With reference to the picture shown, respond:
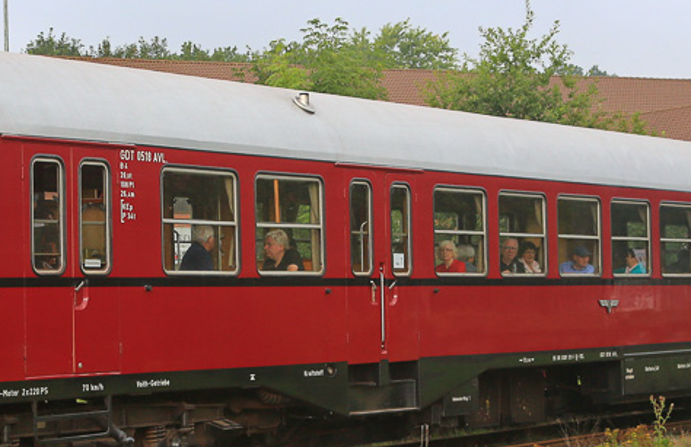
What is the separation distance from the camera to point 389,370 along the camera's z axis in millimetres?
14956

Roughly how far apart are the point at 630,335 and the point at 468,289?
3232mm

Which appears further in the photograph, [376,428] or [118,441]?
[376,428]

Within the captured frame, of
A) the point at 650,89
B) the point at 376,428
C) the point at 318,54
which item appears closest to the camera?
the point at 376,428

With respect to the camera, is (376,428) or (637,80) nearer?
(376,428)

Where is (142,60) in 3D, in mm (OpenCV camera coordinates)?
(-8393, -6736, 62246)

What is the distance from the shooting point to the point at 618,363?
18.0 meters

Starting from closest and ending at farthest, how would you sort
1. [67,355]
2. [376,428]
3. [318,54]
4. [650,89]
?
[67,355] < [376,428] < [318,54] < [650,89]

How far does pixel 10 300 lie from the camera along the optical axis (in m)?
11.1

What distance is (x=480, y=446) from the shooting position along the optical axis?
17.7 m

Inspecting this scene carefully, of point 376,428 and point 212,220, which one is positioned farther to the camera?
point 376,428

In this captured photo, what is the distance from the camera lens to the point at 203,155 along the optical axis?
1280 cm

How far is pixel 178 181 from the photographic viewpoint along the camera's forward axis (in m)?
12.6

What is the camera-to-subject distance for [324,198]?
1407cm

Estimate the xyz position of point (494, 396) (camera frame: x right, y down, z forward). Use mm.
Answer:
(1659, 1936, 17002)

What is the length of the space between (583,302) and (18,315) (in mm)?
8029

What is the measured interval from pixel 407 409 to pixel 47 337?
472cm

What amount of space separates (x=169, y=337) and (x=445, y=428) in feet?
23.9

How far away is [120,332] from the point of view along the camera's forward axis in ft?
39.2

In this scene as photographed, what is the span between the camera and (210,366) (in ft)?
41.9

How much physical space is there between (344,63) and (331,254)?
19.6m

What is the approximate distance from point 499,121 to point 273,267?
14.8 feet

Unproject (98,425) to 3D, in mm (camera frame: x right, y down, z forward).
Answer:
(-1975, 1620, 11984)
